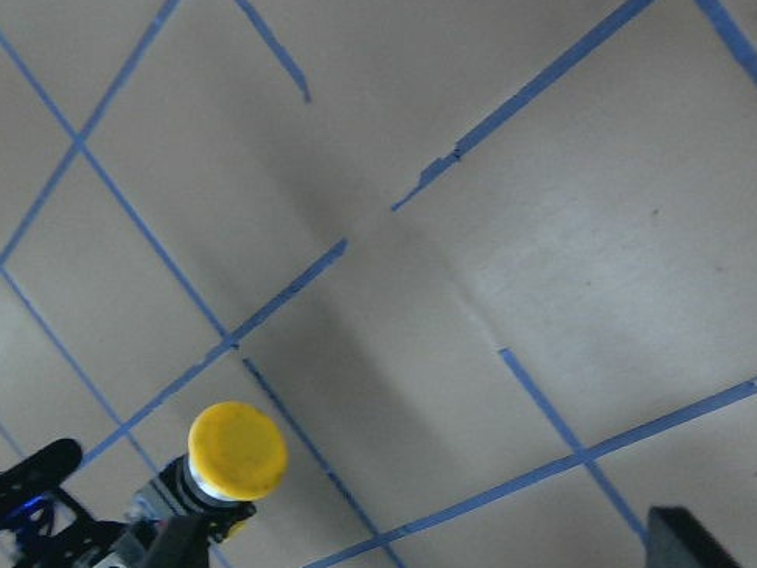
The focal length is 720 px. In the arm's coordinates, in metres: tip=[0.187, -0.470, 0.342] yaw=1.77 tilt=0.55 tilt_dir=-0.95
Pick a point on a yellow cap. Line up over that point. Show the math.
Yellow cap: at (237, 450)
Where the gripper would land: (662, 195)
Gap right in the picture ≈ -0.211 m
Gap up in the picture ≈ -0.145 m
Picture right, in the arm's axes = (cos(yaw), sin(yaw)) = (cos(1.77), sin(1.77)) = (-0.198, 0.980)
Picture up, in the arm's axes = (-sin(yaw), cos(yaw)) = (-0.980, -0.198)
Move = gap right * picture right + gap up * picture up = -0.211 * (-0.198, 0.980) + (-0.145) * (-0.980, -0.198) = (0.184, -0.178) m
New position = tip + move = (0.187, -0.470) + (0.184, -0.178) = (0.371, -0.648) m
Length of the move = sqrt(0.184^2 + (-0.178)^2) = 0.256 m
Lined up to begin with (within 0.02 m)? 0.256 >= 0.02, so no
